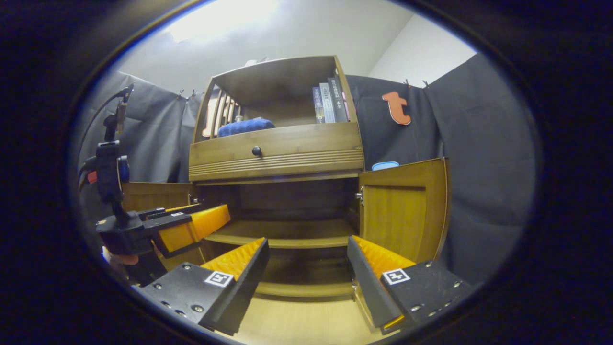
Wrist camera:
Euclidean point 362,201–point 266,168 (mm) = 252
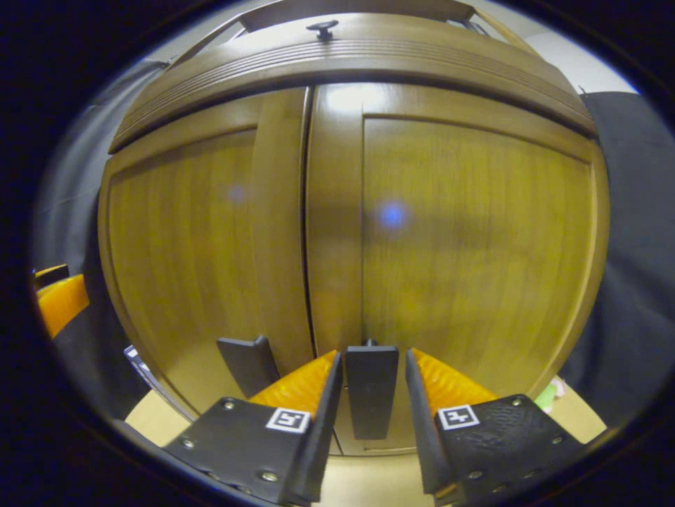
Euclidean point 319,326–point 470,320 (mm) = 98
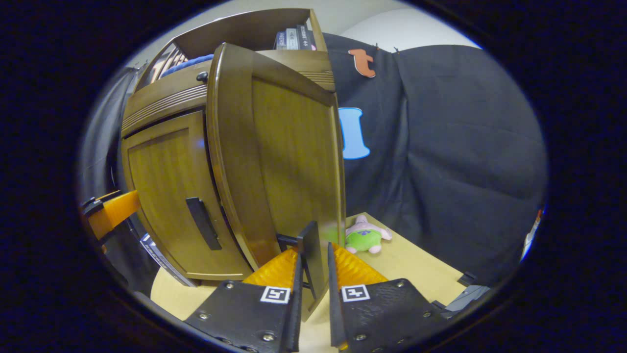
Euclidean point 220,268–point 388,101 (mm) = 1170
